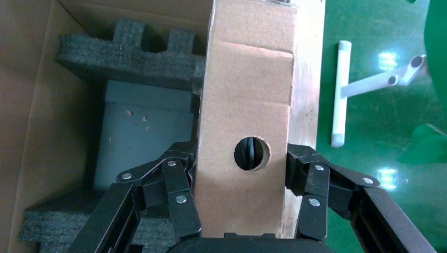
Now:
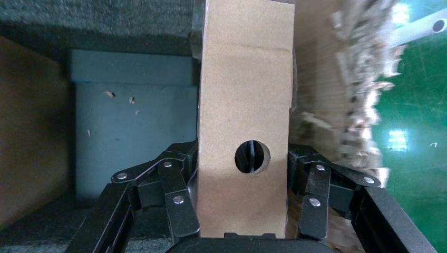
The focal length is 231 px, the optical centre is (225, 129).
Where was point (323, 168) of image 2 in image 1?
on the gripper
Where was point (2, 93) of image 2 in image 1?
[60, 106]
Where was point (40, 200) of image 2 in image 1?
[68, 187]
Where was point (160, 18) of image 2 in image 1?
[174, 67]
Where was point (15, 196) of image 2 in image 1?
[55, 179]
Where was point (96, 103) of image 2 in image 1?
[118, 118]
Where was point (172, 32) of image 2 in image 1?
[180, 76]
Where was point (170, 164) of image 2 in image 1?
on the gripper
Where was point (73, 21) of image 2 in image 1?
[117, 65]
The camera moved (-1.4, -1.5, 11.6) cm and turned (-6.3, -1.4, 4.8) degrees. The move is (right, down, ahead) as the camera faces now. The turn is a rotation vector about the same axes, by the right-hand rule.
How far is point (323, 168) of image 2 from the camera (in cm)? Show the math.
Same point in image 1: it moves with the camera, so can't triangulate
Depth ~ 11.3 cm
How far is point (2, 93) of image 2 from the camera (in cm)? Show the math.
Same point in image 1: (60, 106)
Lens distortion: small
With the camera's turn undone = (60, 106) rotated by (6.3, 1.4, -4.8) degrees = (64, 94)
Shift in x = 64 - 2 = 62 px
Pixels from centre = 64 - 225 = -161 px
Depth = (focal length * move right - pixels from centre * move ahead) / shift = (231 * (-1.4) - (-161) * 11.6) / 62 = (-323.4 - (-1867.6)) / 62 = 1544.2 / 62 = 24.9 cm
